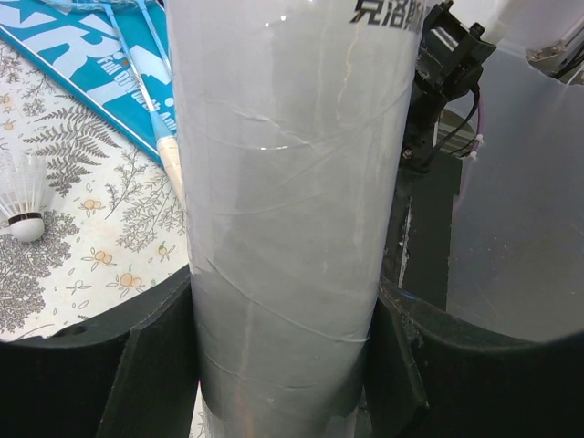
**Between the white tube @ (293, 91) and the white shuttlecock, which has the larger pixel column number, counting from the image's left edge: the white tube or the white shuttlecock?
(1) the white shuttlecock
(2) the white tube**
2

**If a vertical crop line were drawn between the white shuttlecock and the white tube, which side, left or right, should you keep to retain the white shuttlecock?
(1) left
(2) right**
1

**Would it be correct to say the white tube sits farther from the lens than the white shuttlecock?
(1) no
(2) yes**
1

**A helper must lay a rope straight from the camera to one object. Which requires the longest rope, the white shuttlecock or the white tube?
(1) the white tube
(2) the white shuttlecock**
2

